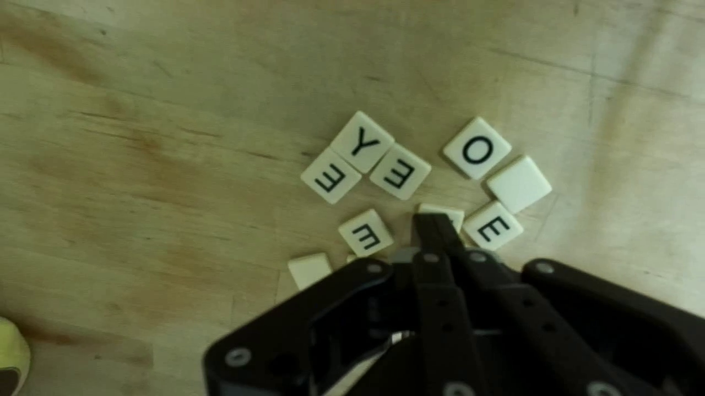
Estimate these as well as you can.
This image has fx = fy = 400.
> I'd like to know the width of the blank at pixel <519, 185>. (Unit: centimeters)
2 cm
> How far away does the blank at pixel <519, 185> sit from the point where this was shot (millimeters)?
162 mm
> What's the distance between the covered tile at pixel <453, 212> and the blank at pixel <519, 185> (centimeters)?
3 cm
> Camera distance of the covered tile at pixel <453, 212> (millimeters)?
171 mm
